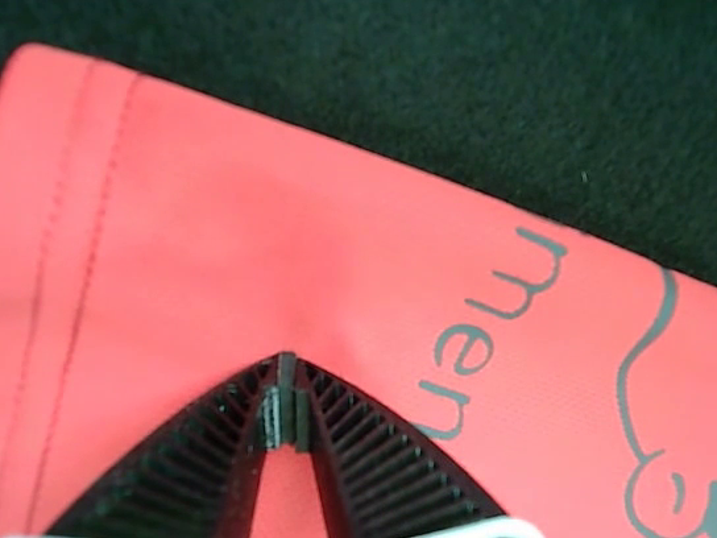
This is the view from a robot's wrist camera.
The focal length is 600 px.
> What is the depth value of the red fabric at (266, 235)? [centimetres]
From where the picture was taken, the red fabric at (266, 235) is about 12.9 centimetres away.
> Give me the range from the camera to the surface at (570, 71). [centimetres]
The camera sees the surface at (570, 71) at a depth of 16.1 centimetres.
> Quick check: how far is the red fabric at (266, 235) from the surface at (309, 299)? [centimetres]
From the red fabric at (266, 235) to the surface at (309, 299) it is 1.7 centimetres.
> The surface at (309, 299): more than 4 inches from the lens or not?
yep
